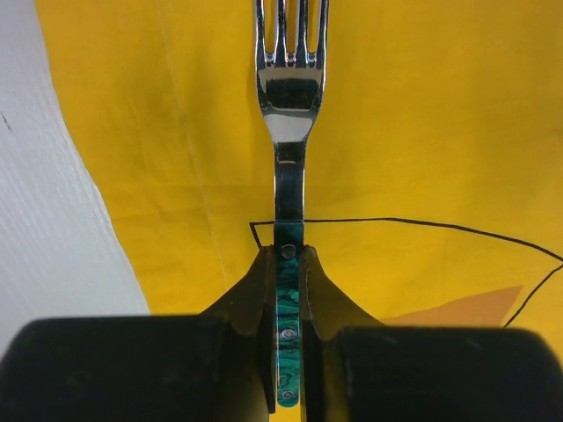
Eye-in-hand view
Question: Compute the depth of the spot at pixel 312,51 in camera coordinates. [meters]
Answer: Around 0.116 m.

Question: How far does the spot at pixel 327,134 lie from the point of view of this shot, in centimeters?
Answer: It's about 14.1 cm away.

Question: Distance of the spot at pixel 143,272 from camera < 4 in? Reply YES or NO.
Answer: NO

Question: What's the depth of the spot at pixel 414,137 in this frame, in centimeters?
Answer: 14.5 cm or so.

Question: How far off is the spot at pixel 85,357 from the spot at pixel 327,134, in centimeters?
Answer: Estimated: 12.4 cm.

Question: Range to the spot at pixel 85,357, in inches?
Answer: Maybe 1.3 in.

